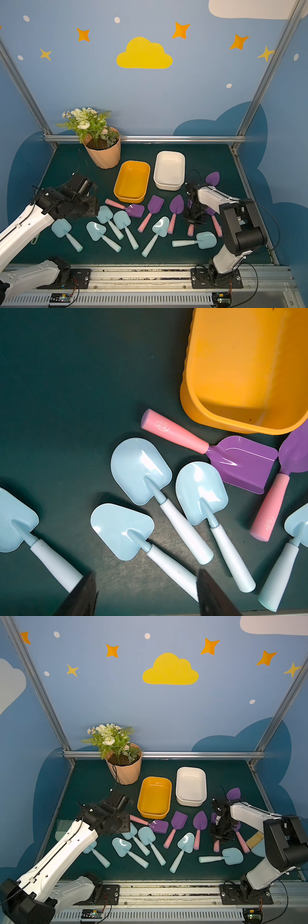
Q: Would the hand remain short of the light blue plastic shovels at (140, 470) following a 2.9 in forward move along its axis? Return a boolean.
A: True
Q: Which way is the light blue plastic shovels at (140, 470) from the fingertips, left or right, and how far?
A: Left by 0.3 in.
